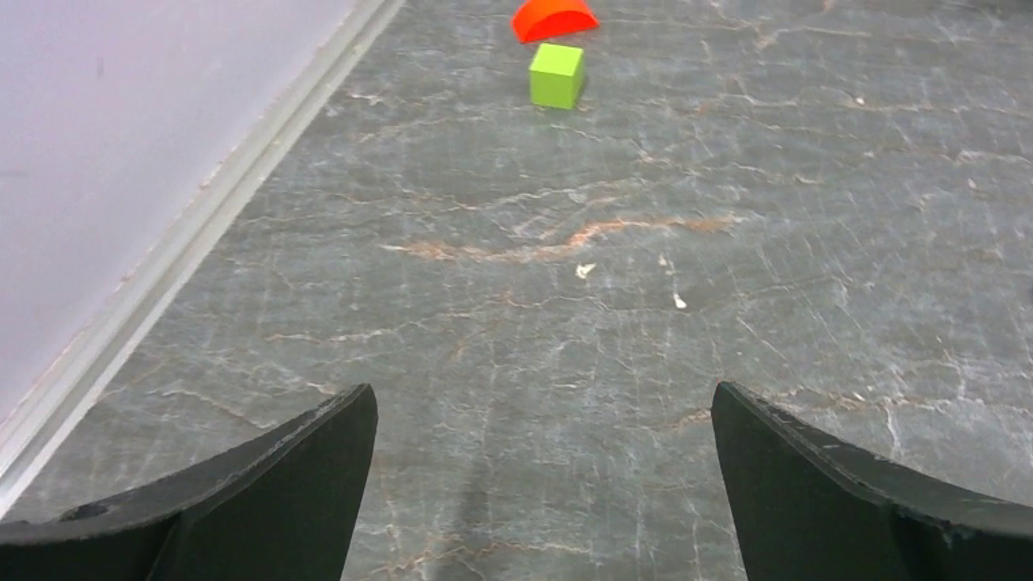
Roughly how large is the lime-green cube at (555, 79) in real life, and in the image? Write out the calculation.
True span ≈ 3.2 cm
Edges: (552, 105), (560, 46)
Span in pixels = sqrt((560 - 552)^2 + (105 - 46)^2) = 60 px
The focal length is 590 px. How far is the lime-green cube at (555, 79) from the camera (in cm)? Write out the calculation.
Depth = focal length * true span / span in pixels = 590 * 3.2 / 60 = 31.5 cm
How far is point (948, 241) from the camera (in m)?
0.29
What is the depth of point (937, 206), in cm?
29.9
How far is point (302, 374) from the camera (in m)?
0.26
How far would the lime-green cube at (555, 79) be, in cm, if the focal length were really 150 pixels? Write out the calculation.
Depth = focal length * true span / span in pixels = 150 * 3.2 / 60 = 8.0 cm
